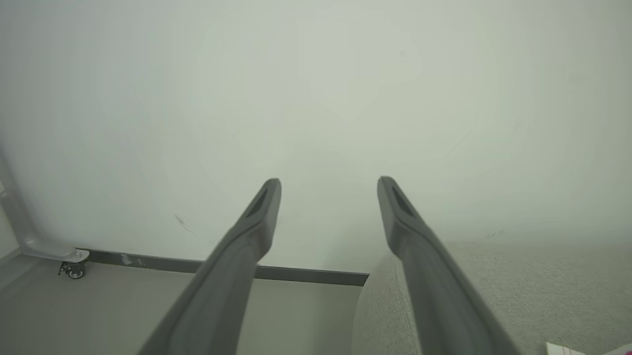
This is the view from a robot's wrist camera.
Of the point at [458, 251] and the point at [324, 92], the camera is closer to the point at [458, 251].
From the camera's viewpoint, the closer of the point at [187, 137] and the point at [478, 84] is the point at [478, 84].
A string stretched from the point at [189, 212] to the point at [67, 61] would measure 16.4 inches.
